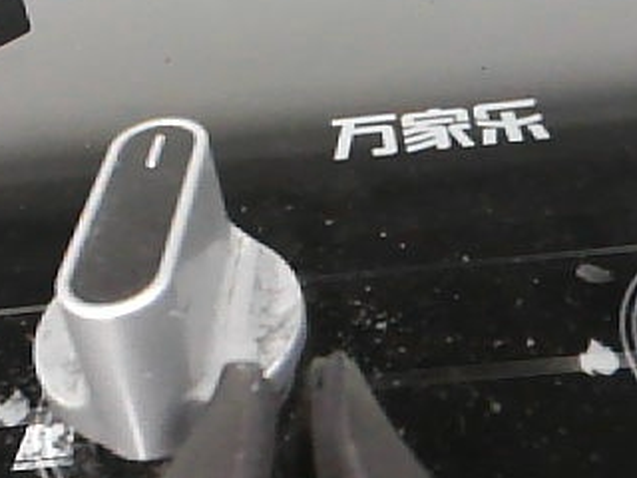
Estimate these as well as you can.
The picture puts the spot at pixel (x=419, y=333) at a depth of 17.7 centimetres.
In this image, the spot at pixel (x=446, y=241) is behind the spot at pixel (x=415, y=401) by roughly 3.0 centimetres.
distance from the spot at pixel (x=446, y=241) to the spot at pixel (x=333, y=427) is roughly 10.3 centimetres
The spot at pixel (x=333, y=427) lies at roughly 9.6 centimetres from the camera.
